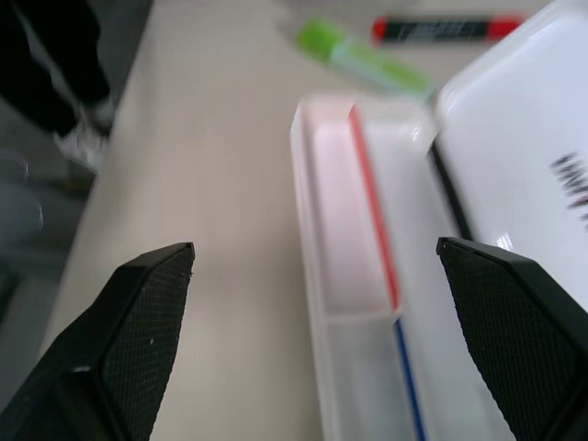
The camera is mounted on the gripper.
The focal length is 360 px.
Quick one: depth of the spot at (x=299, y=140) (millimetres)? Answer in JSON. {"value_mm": 230}
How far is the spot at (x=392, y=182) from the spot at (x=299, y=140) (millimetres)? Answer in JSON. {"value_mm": 63}
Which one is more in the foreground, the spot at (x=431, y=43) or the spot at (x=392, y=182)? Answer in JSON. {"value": "spot at (x=392, y=182)"}
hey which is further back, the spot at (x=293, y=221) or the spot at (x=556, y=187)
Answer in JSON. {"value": "spot at (x=293, y=221)"}
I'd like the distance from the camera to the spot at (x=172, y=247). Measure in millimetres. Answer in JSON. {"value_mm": 93}
